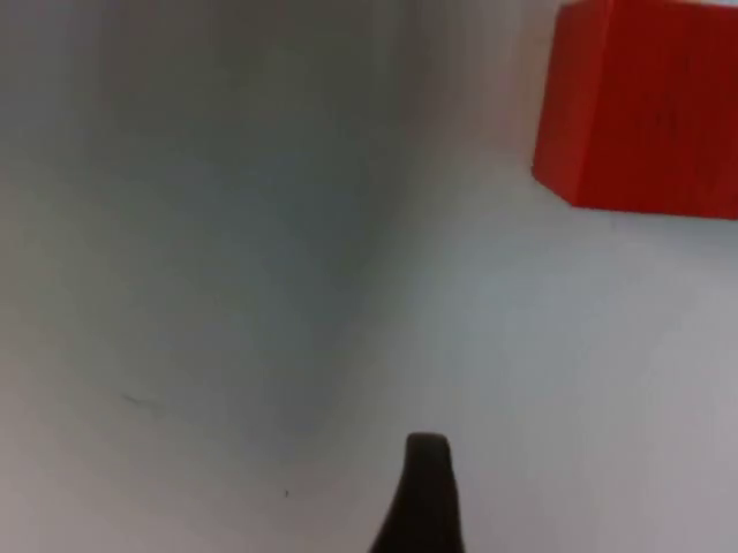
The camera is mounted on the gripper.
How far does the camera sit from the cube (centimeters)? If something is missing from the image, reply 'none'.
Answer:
17.4 centimetres
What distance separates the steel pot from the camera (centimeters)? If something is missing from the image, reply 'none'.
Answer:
none
